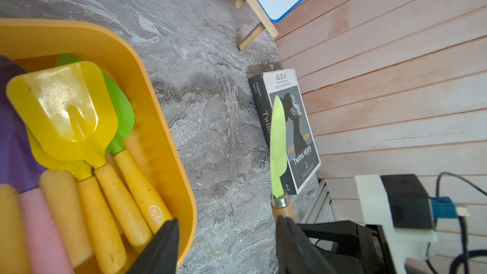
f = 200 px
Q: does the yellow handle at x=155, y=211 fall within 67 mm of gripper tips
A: No.
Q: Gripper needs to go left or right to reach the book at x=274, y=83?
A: Right.
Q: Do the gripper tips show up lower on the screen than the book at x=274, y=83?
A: Yes.
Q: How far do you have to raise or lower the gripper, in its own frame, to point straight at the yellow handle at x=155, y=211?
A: You'd move 10.4 cm down.
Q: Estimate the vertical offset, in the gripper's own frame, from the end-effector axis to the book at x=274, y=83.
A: You'd move 6.4 cm down.
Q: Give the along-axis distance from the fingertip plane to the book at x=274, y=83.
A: Around 38.8 cm to go.
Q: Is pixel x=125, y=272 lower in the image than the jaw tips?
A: Yes.
